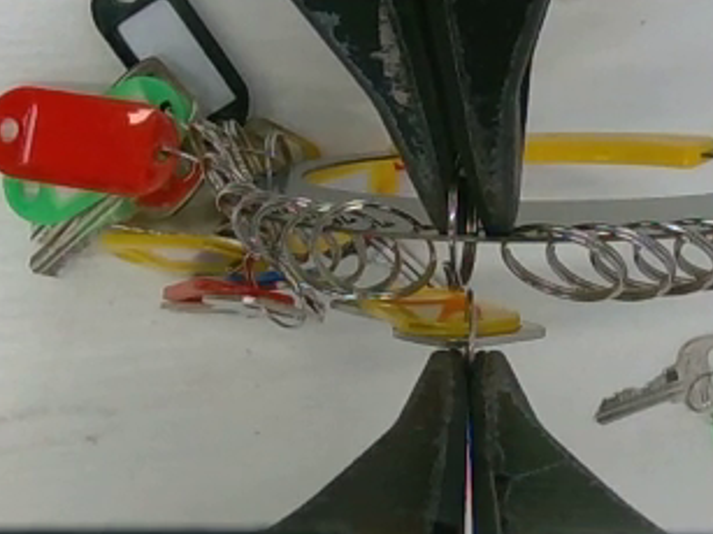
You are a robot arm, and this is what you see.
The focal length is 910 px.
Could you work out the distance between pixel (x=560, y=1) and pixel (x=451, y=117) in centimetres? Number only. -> 15.3
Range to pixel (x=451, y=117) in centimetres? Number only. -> 12.4
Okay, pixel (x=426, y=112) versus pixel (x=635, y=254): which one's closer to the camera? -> pixel (x=426, y=112)
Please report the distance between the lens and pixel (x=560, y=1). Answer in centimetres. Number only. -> 25.8
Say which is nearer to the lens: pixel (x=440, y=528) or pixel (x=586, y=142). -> pixel (x=440, y=528)
